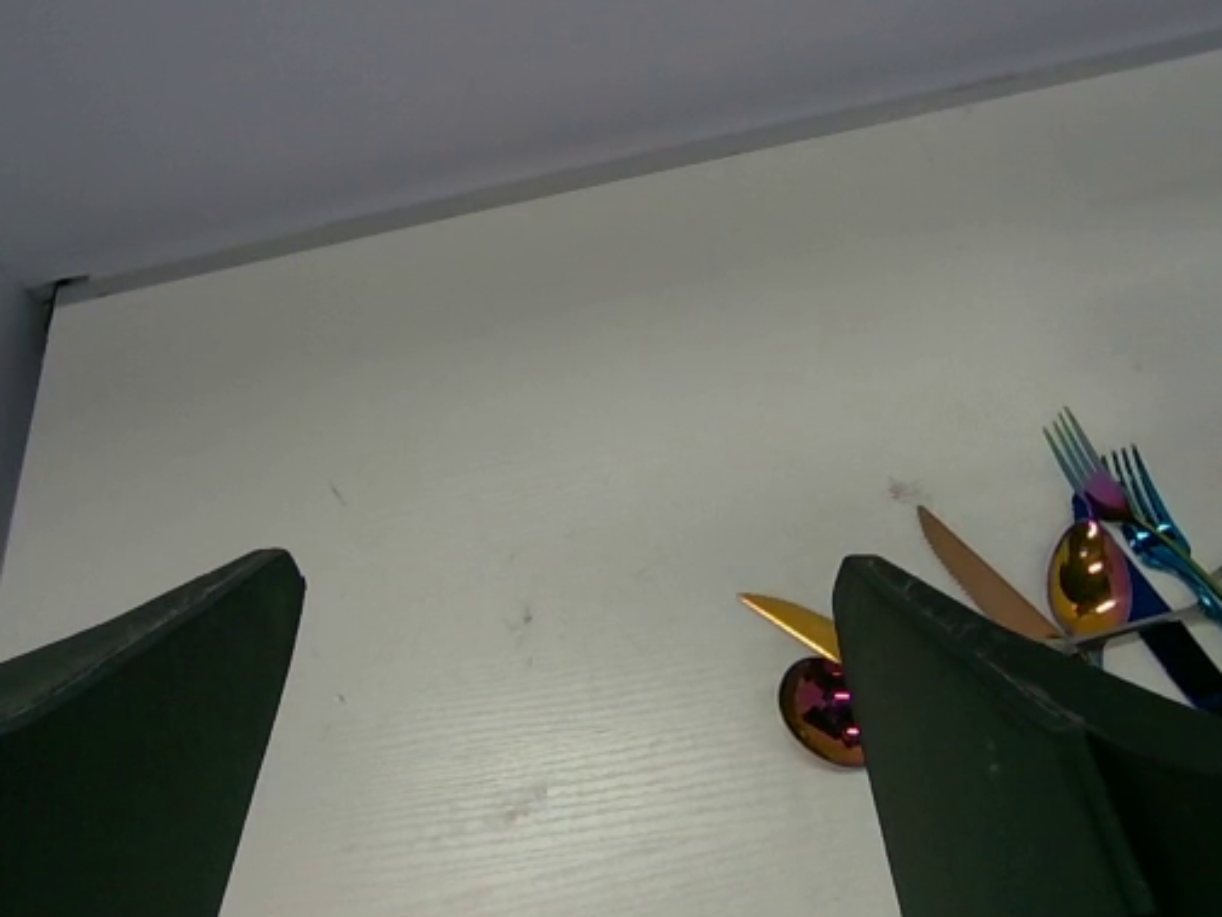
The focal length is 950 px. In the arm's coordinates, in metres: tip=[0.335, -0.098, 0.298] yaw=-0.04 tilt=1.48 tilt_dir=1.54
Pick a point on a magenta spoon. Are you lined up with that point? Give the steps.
Magenta spoon: pixel (816, 705)
Spot straight below the gripper: (682, 893)
Error right in the picture: about 0.060 m
Error up in the picture: about 0.070 m
Picture right, in the arm's axes = (cos(yaw), sin(yaw)) = (cos(-0.04), sin(-0.04)) = (0.999, -0.040)
Picture up, in the arm's axes = (-sin(yaw), cos(yaw)) = (0.040, 0.999)
Move = error right * picture right + error up * picture up = 0.060 * (0.999, -0.040) + 0.070 * (0.040, 0.999) = (0.063, 0.068) m
New position = tip + move = (0.335, -0.098) + (0.063, 0.068) = (0.398, -0.030) m
Length of the move = sqrt(0.063^2 + 0.068^2) = 0.093 m
Lined up (within 0.02 m)? 0.093 >= 0.02, so no
